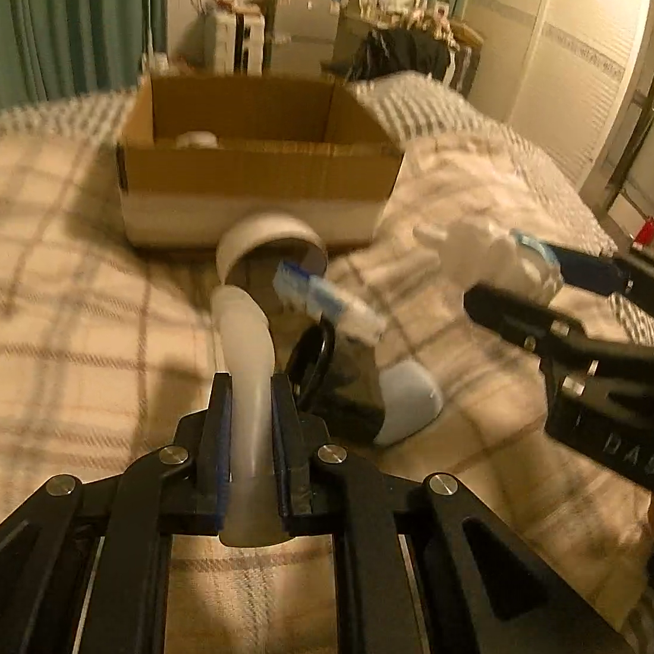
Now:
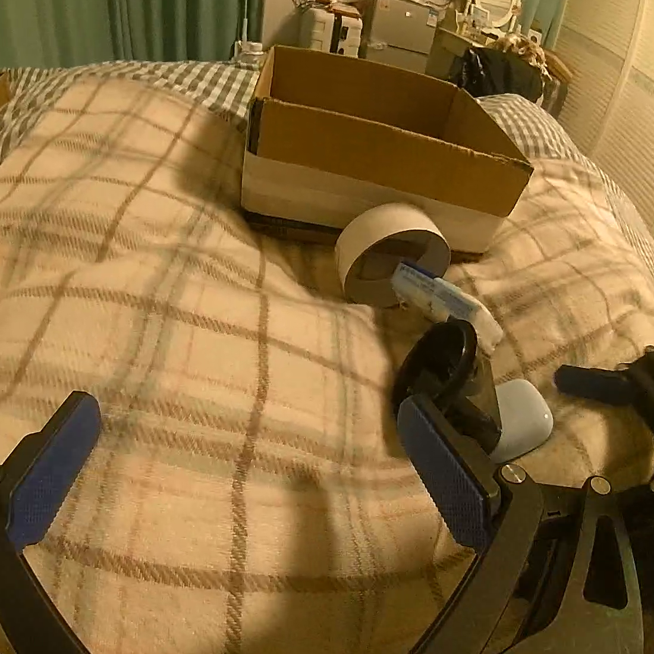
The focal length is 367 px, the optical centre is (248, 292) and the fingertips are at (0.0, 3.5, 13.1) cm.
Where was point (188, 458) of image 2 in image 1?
[85, 472]
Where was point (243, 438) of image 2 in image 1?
[128, 452]
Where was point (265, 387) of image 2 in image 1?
[144, 408]
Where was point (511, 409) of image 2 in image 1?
[394, 394]
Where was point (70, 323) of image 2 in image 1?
out of view
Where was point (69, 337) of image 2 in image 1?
out of view
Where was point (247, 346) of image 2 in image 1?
[129, 375]
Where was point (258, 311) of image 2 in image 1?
[138, 341]
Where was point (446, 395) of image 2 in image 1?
[311, 395]
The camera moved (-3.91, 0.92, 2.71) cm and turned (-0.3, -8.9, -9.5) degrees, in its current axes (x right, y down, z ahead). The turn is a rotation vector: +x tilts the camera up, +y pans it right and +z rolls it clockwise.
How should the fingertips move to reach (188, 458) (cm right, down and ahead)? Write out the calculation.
In image 1: (85, 472)
Lens distortion: too large to triangulate
Depth by eye ≈ 11.3 cm
Right of the camera ≈ -2.0 cm
Down from the camera ≈ 5.6 cm
Offset = (right, down, depth) - fingertips = (-2.0, 5.6, 11.3) - (0.0, 3.5, 13.1) = (-2.0, 2.1, -1.8) cm
Between the fingers? maybe
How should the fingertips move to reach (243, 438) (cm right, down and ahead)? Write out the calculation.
In image 1: (128, 452)
Lens distortion: too large to triangulate
Depth by eye ≈ 12.6 cm
Right of the camera ≈ -0.2 cm
Down from the camera ≈ 5.3 cm
Offset = (right, down, depth) - fingertips = (-0.2, 5.3, 12.6) - (0.0, 3.5, 13.1) = (-0.2, 1.8, -0.5) cm
Between the fingers? maybe
